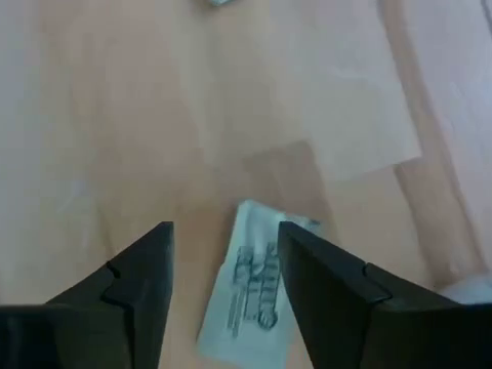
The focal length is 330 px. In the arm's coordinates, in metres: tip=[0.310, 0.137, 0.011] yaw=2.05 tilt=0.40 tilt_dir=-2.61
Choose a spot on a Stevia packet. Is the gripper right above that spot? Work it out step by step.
Stevia packet: pixel (250, 282)
Spot straight below the gripper: (230, 233)
Error right in the image ≈ 0.008 m
Error up in the image ≈ -0.020 m
Image right, in the arm's axes = (cos(yaw), sin(yaw)) = (cos(2.05), sin(2.05)) = (-0.461, 0.887)
Image up, in the arm's axes = (-sin(yaw), cos(yaw)) = (-0.887, -0.461)
Move = error right × image right + error up × image up = 0.008 × (-0.461, 0.887) + (-0.020) × (-0.887, -0.461) = (0.014, 0.016) m
New position = tip + move = (0.310, 0.137) + (0.014, 0.016) = (0.324, 0.153) m
Length of the move = √(0.014² + 0.016²) = 0.021 m
Lined up (within 0.02 m)? 0.021 ≥ 0.02, so no
